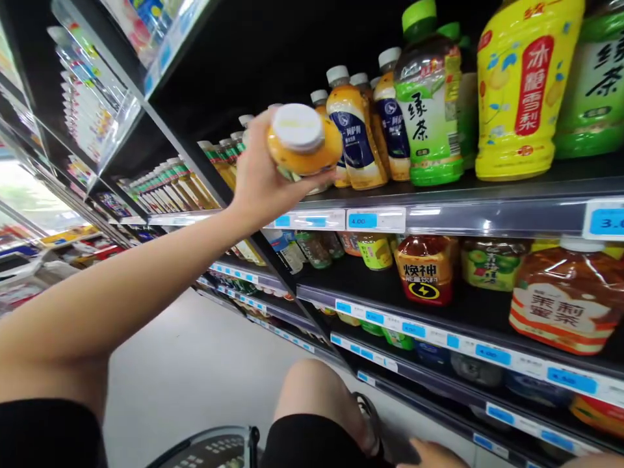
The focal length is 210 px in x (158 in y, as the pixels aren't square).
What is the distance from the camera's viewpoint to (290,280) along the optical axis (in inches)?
23.40

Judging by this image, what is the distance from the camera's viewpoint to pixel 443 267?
1.018 feet

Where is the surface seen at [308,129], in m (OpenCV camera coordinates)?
(-0.002, -0.085, 0.127)

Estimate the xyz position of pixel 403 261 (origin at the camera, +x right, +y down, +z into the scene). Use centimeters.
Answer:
(15.9, 6.3, 34.1)

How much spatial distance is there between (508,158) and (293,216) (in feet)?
0.95

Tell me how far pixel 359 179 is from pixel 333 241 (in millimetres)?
316

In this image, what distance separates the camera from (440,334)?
0.33m

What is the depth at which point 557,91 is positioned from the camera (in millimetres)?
143

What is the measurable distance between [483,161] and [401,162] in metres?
0.12

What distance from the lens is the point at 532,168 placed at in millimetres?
176

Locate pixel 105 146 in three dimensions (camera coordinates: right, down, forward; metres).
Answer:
(-0.594, -0.341, 0.691)

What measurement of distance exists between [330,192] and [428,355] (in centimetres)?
58.6

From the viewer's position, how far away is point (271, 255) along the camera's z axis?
0.54 m

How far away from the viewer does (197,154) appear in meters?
0.41

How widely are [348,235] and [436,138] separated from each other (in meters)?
0.39

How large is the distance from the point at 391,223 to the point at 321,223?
11.0cm

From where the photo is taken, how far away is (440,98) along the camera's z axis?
0.19 m

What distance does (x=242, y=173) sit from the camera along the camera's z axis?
0.661 ft
